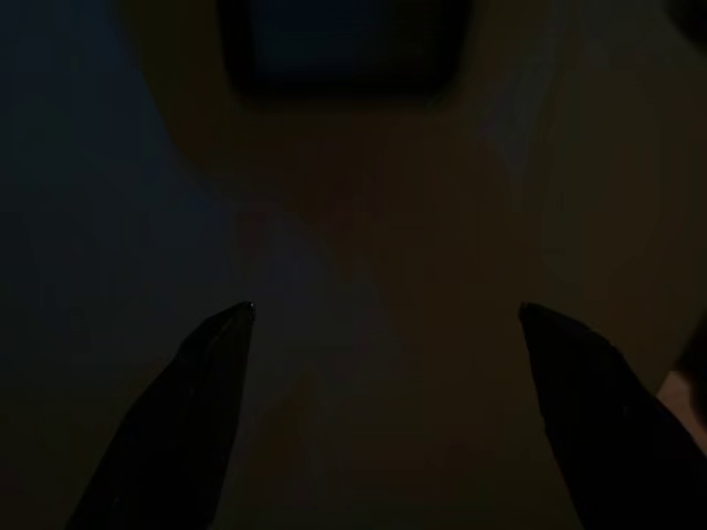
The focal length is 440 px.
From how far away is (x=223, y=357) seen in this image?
3.32 inches

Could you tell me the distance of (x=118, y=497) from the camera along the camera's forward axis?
0.201ft

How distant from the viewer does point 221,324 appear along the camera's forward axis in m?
0.091
